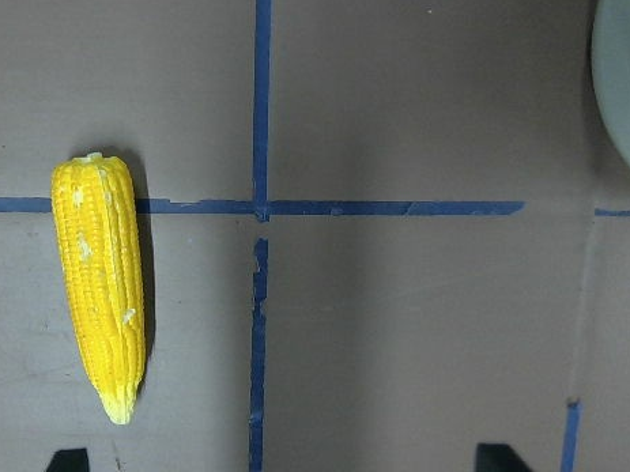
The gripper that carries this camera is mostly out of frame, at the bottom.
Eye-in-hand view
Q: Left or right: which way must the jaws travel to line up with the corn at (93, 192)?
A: Left
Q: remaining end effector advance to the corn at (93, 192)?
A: 0.227 meters
